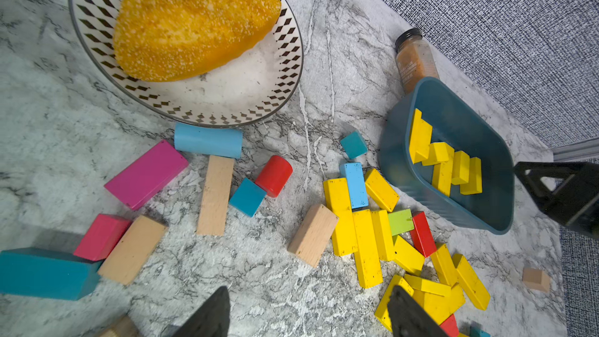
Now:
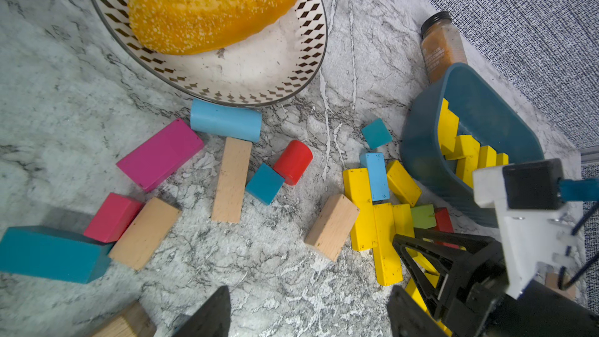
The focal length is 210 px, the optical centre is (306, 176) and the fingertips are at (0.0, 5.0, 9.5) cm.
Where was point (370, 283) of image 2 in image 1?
[352, 286]
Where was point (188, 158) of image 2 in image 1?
[174, 176]
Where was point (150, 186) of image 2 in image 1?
[138, 204]
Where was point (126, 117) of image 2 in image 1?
[113, 141]
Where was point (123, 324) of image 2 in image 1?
out of view
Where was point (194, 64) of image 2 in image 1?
[177, 88]
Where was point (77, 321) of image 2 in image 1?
[68, 336]
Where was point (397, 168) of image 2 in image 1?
[374, 176]
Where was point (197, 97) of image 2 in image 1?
[180, 121]
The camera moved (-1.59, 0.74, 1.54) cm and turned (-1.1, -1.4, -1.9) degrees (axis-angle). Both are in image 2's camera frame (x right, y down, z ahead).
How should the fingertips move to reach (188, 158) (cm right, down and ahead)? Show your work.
Same point in image 1: (174, 176)
Lens distortion: small, but non-square pixels can throw off triangulation
Depth by eye ≈ 18.8 cm
Right of the camera = (x - centre x) * depth / focal length = (188 - 306) * 18.8 / 210 = -10.6 cm
Down from the camera = (y - centre y) * depth / focal length = (158 - 176) * 18.8 / 210 = -1.6 cm
Offset = (right, down, depth) - fingertips = (-10.6, -1.6, 18.8) - (0.0, 5.0, 9.5) = (-10.6, -6.6, 9.3) cm
Between the fingers? no
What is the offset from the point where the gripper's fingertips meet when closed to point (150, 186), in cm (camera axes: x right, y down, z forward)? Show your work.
Same point in image 1: (138, 204)
Lens distortion: small
Without the rotation = (138, 204) rotated by (1.1, 1.4, 1.9) degrees = (146, 194)
Shift in y = 194 - 186 = 8 px, too small to triangulate
Depth by eye ≈ 17.0 cm
Right of the camera = (x - centre x) * depth / focal length = (150 - 306) * 17.0 / 210 = -12.6 cm
Down from the camera = (y - centre y) * depth / focal length = (186 - 176) * 17.0 / 210 = 0.8 cm
Offset = (right, down, depth) - fingertips = (-12.6, 0.8, 17.0) - (0.0, 5.0, 9.5) = (-12.6, -4.2, 7.5) cm
Between the fingers? no
